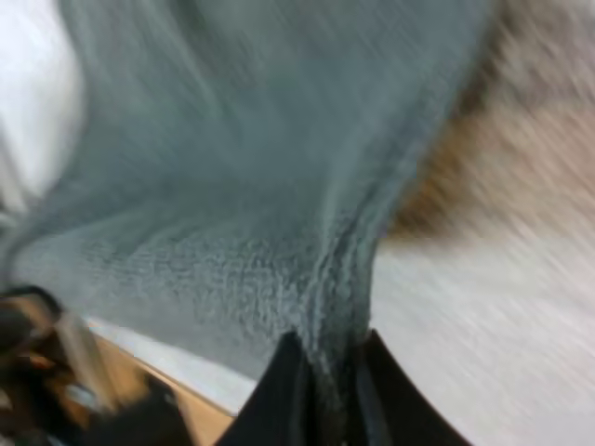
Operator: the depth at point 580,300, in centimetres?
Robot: 16.1 cm
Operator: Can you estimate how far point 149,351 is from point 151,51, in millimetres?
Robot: 285 mm
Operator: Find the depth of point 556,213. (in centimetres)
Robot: 15.6 cm
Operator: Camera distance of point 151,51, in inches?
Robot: 11.7 in
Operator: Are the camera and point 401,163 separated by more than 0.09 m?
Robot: Yes
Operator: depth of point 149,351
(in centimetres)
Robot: 49.4 cm
